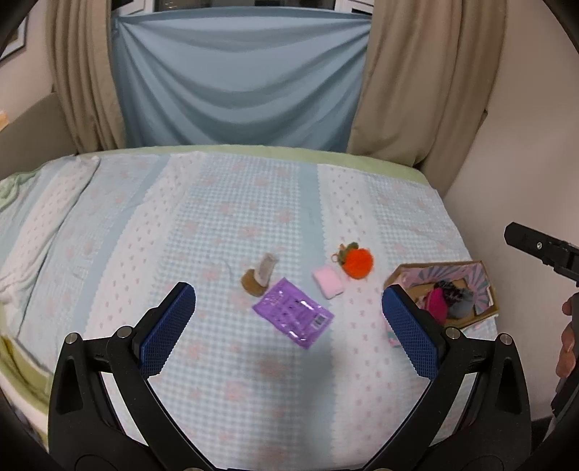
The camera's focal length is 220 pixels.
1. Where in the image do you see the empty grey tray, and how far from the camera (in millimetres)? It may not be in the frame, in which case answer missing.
missing
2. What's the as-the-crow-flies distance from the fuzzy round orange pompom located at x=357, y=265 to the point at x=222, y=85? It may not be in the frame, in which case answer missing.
940 millimetres
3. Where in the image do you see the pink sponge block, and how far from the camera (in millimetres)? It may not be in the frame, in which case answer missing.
x=328, y=284, 533 millimetres
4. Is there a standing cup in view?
no
